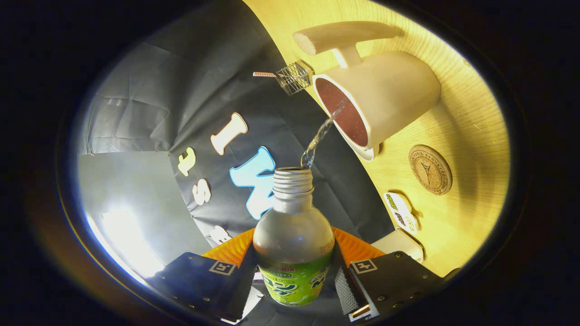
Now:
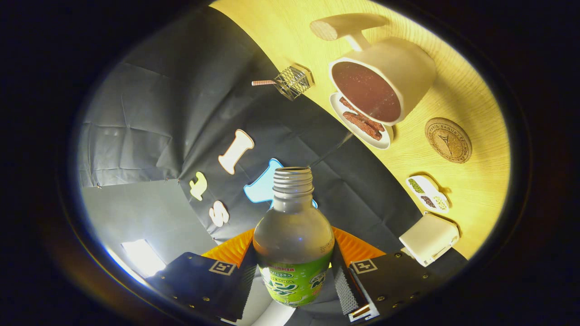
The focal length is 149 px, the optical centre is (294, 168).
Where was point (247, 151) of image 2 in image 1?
[239, 134]
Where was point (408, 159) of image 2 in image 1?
[388, 175]
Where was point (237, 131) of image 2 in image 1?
[234, 114]
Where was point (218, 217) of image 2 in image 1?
[200, 195]
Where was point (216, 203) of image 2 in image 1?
[201, 180]
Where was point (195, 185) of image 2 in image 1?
[184, 160]
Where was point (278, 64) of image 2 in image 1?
[286, 58]
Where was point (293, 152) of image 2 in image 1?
[283, 144]
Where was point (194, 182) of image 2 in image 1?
[183, 157]
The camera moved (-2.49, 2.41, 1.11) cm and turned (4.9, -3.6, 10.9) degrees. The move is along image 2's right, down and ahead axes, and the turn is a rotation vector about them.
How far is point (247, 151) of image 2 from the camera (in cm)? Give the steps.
Same point in image 1: (239, 134)
Lens distortion: too large to triangulate
Depth: about 79.1 cm
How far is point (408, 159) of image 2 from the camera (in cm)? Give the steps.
Same point in image 1: (388, 175)
Lens distortion: too large to triangulate
Depth: about 27.9 cm
